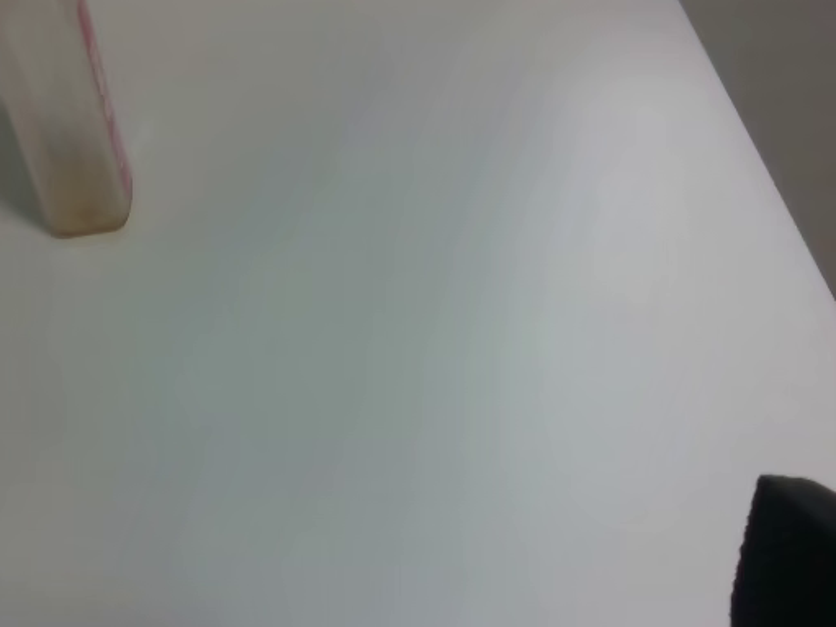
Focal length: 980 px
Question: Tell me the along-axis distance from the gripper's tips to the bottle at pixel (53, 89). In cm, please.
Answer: 30.3cm.

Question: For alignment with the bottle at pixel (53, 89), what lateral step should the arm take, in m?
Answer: 0.105m to the left.

